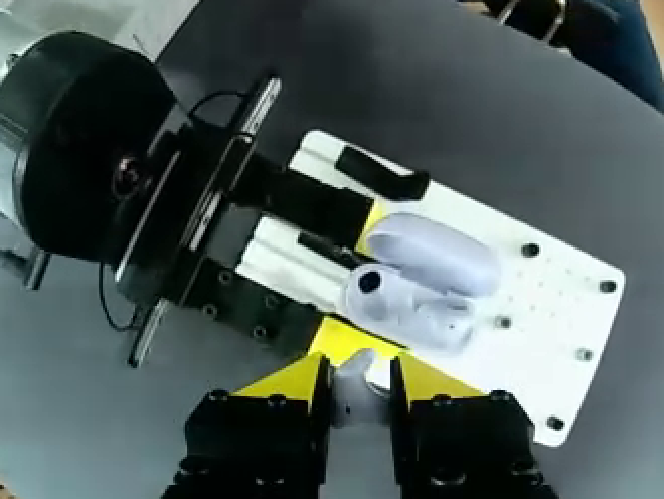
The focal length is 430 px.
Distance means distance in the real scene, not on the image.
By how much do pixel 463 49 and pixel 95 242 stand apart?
0.344m

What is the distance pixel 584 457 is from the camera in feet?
0.958

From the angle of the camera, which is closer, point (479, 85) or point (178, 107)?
point (178, 107)

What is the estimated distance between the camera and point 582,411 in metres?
0.297

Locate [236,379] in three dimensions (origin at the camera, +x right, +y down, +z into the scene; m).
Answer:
(-0.075, 0.102, 0.317)

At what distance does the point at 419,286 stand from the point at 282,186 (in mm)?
65

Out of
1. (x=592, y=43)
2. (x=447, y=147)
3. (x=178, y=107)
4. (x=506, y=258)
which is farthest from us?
(x=592, y=43)

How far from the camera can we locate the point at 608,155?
0.325 metres

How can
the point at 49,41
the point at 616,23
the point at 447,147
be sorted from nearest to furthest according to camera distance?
1. the point at 49,41
2. the point at 447,147
3. the point at 616,23

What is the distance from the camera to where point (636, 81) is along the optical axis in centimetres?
59.8

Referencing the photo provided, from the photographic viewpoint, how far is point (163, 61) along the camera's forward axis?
1.169 feet

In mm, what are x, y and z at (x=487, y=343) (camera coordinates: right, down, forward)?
(117, 74, 305)

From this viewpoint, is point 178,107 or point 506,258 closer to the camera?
point 178,107

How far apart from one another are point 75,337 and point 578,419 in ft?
1.436

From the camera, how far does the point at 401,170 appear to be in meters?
0.329

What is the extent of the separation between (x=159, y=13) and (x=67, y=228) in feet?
0.973

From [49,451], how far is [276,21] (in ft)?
1.547

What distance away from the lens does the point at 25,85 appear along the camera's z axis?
3.44 inches

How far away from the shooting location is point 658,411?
291 millimetres

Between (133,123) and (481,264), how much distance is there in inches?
4.84

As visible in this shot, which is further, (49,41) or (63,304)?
(63,304)

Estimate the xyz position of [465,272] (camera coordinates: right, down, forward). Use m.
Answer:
(0.044, 0.008, 0.135)

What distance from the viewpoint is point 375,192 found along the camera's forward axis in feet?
1.030
